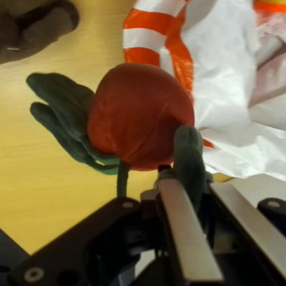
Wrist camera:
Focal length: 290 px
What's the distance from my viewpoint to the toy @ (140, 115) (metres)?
0.157
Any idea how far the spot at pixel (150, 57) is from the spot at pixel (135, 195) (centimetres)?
35.3
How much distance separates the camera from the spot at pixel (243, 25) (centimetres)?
25.8
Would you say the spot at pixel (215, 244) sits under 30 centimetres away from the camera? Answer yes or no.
Yes.
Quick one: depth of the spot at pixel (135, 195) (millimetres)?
607
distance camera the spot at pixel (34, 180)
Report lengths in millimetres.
574
